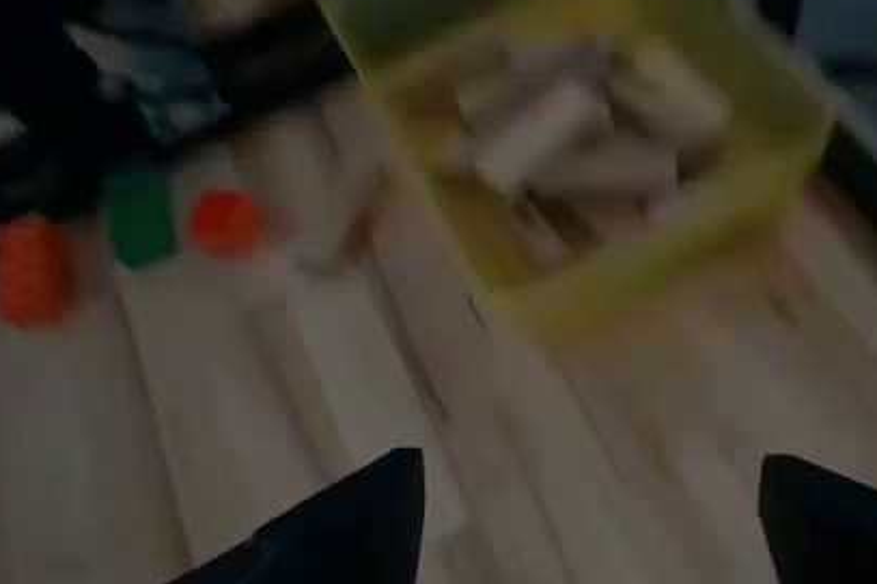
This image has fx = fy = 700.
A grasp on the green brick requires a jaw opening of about 0.039 m.
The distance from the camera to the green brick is 0.448 m.
